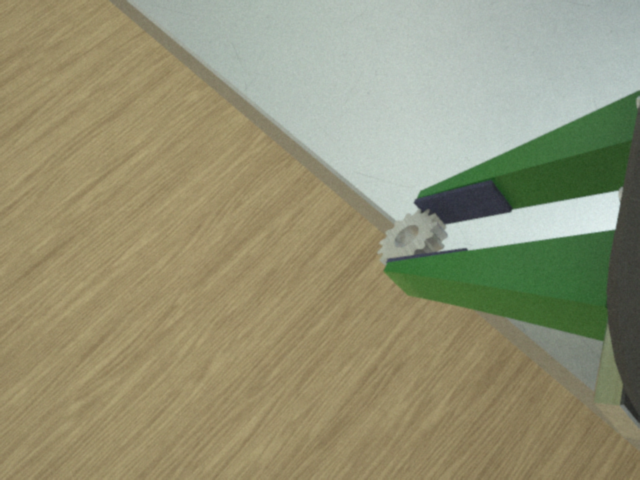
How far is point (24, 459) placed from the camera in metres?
0.939

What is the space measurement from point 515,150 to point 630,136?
40mm

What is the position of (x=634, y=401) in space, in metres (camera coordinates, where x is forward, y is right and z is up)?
(0.098, 0.063, -0.032)

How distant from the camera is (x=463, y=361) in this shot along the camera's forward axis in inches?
39.13

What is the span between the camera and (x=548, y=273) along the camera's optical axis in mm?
132

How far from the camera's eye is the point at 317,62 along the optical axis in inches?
13.69

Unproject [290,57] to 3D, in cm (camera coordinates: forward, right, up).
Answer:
(34.9, -2.1, 13.0)

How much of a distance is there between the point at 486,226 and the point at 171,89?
3.633 feet

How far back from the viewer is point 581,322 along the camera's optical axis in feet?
0.420

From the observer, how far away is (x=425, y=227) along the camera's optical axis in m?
0.195

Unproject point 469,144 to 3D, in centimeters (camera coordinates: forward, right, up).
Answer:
(32.3, 9.8, 6.3)

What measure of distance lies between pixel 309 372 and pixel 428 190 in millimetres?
840

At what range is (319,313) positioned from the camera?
1.031 meters

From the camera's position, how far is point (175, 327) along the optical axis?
1024mm

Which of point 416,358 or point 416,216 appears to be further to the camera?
point 416,358

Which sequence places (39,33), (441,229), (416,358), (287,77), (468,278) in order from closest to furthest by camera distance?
(468,278) → (441,229) → (287,77) → (416,358) → (39,33)

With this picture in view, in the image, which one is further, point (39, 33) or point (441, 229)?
point (39, 33)

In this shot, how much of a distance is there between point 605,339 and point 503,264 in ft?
0.129

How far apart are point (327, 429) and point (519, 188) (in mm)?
868

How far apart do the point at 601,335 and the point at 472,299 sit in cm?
4.1

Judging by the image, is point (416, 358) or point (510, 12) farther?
point (416, 358)

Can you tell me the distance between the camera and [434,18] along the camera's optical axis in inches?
14.19

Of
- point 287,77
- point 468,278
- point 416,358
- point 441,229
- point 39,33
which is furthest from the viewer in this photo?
point 39,33
